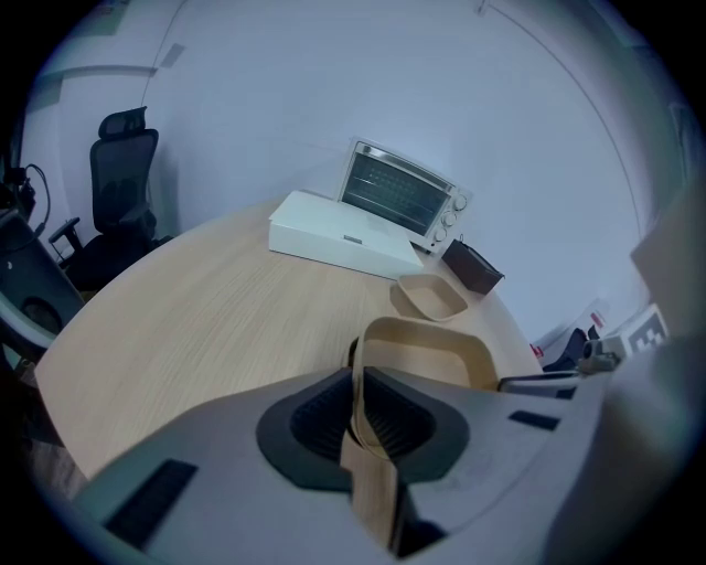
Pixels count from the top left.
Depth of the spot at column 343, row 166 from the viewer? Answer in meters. 0.457
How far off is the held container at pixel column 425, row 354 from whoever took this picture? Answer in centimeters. 16.2
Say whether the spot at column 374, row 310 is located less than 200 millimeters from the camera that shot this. No.
